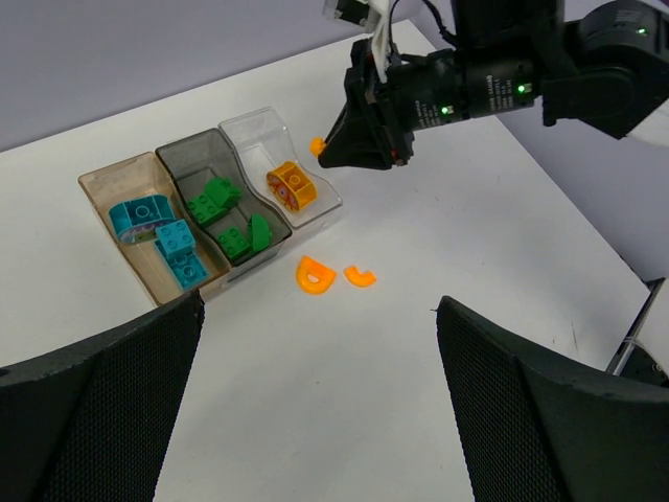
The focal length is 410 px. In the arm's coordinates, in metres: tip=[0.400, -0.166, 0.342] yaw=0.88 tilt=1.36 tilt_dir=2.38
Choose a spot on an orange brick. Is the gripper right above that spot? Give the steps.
Orange brick: pixel (291, 183)
Where the gripper would land: (226, 403)
Gap right in the image ~ 0.042 m
Gap up in the image ~ 0.260 m
Image right, in the arm's axes = (cos(yaw), sin(yaw)) = (cos(0.88), sin(0.88)) = (0.637, 0.771)
Image up, in the arm's axes = (-sin(yaw), cos(yaw)) = (-0.771, 0.637)
Move = gap right * image right + gap up * image up = 0.042 * (0.637, 0.771) + 0.260 * (-0.771, 0.637) = (-0.174, 0.198) m
Goal = tip + move = (0.400, -0.166) + (-0.174, 0.198) = (0.226, 0.032) m
Length of the move = sqrt((-0.174)**2 + 0.198**2) = 0.264 m
Lined up (within 0.02 m)? 0.264 >= 0.02, so no
